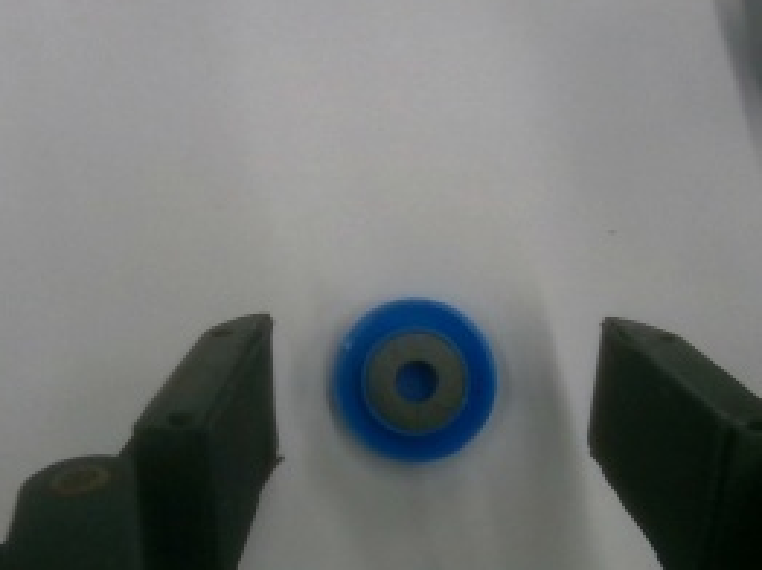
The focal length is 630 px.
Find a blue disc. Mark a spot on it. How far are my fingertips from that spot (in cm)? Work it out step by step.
Where the fingertips would meet: pixel (426, 353), depth ≈ 11.2 cm
Blue disc: pixel (417, 426), depth ≈ 11.2 cm
Forward = object depth - fingertip depth = 11.2 - 11.2 = 0.0 cm
Right of the fingertips ≈ -0.2 cm
Down from the fingertips ≈ 1.3 cm
Distance = sqrt(forward^2 + right^2 + down^2) = sqrt(0.0^2 + (-0.2)^2 + 1.3^2) = 1.3 cm
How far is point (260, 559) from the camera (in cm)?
11.7
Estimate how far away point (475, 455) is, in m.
0.12
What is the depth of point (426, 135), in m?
0.12
